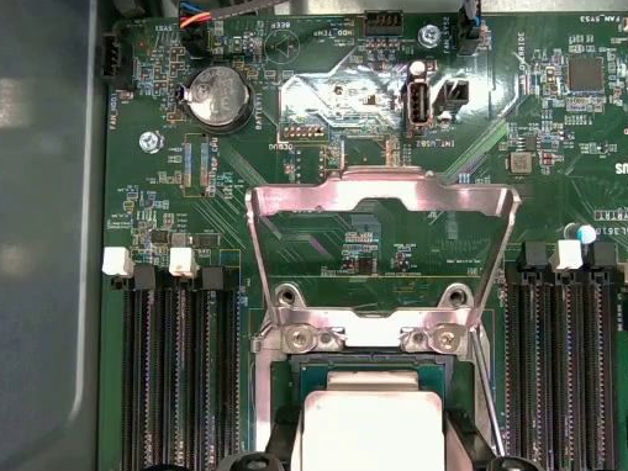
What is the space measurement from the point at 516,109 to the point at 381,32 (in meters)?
0.052

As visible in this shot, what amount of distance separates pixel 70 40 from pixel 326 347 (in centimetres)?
12.5

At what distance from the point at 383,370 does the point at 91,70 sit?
13.7 centimetres

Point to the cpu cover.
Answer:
[381,192]

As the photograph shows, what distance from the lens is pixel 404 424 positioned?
14.4 cm

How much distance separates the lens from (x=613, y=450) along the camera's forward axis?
14.8 centimetres

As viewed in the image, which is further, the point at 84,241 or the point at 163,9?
the point at 163,9

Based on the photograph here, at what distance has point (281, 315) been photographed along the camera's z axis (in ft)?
0.521

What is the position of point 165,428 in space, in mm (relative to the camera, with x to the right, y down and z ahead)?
(-48, 63, 162)

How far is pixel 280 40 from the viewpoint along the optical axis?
165 millimetres

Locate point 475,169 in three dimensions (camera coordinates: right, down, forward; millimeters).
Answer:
(54, -22, 159)

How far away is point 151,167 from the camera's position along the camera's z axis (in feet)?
0.550

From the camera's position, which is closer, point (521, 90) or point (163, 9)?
point (521, 90)

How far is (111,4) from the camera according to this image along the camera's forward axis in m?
0.169

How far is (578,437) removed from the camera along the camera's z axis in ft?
0.495

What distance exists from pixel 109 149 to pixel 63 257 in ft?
0.133

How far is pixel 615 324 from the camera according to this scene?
0.149 metres
